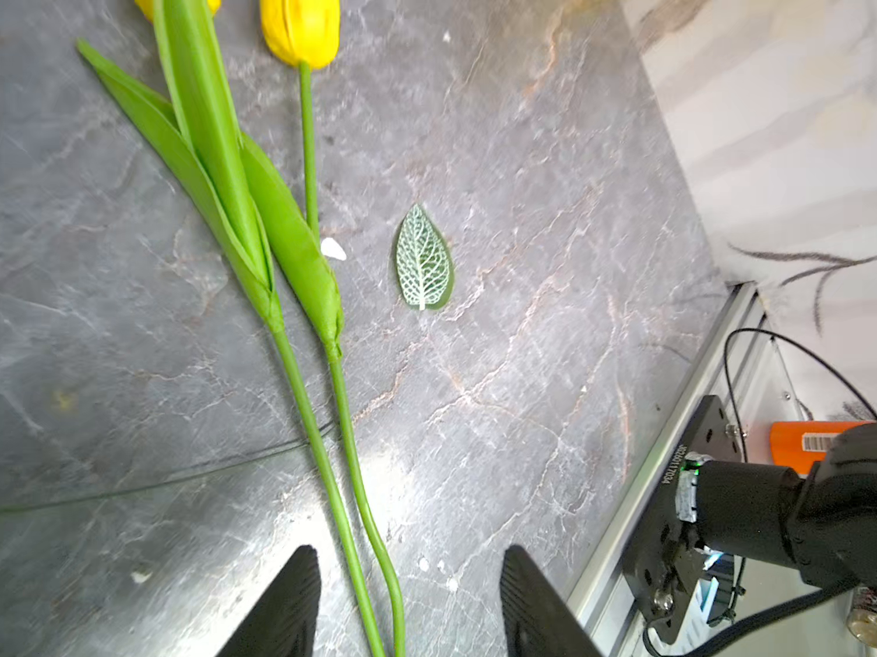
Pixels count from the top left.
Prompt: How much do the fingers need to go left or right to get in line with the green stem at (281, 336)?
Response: The horizontal offset in the image from the tool tip to the green stem at (281, 336) is 4.8 cm to the left.

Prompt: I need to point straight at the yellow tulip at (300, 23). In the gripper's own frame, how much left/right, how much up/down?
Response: To center the yellow tulip at (300, 23) on the tool axis, the gripper moves 4.2 cm to the left and 12.6 cm up.

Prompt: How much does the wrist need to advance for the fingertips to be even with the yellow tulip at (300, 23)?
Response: For the fingertips to be even with the yellow tulip at (300, 23), the arm must advance 13.4 cm.

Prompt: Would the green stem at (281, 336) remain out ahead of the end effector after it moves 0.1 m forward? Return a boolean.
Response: false

